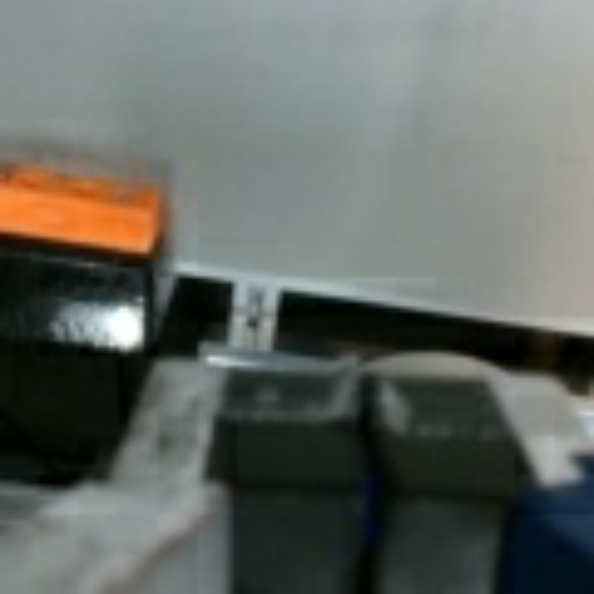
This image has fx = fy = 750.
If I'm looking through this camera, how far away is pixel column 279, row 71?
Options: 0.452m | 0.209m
0.209m

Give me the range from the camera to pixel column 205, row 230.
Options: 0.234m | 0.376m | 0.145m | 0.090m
0.234m

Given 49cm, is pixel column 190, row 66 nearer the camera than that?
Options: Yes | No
Yes

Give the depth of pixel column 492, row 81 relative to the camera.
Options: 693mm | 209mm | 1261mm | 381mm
209mm

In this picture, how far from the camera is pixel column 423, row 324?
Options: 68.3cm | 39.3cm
39.3cm

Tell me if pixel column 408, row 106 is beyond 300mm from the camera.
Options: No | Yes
No

